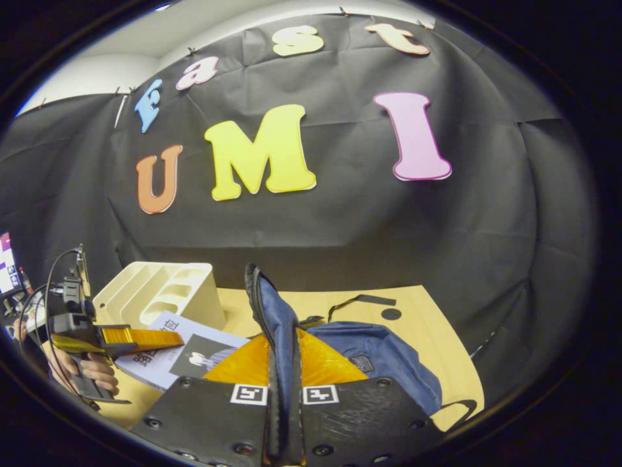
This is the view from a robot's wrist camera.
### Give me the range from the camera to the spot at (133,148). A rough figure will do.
71 cm

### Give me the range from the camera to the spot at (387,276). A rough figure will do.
61 cm

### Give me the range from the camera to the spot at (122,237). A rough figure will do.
80 cm

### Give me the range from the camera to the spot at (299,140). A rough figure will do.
56 cm

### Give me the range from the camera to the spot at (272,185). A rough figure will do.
60 cm

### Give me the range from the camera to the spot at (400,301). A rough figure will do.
56 cm

